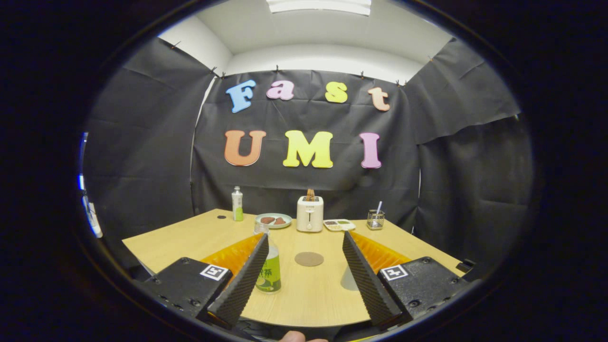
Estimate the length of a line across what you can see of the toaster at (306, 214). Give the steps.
Actual size ≈ 11.8 cm
Opposite edges: (297, 214), (323, 214)
Size in pixels = 323 − 297 = 26 px
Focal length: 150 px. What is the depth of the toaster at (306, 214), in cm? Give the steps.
Distance = focal length × actual size / size in pixels = 150 × 11.8 / 26 = 68.1 cm
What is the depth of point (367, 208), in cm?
96.9
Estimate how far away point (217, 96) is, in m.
0.94
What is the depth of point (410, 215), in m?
0.95
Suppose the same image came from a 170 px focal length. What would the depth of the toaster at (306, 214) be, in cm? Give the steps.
Distance = focal length × actual size / size in pixels = 170 × 11.8 / 26 = 77.2 cm
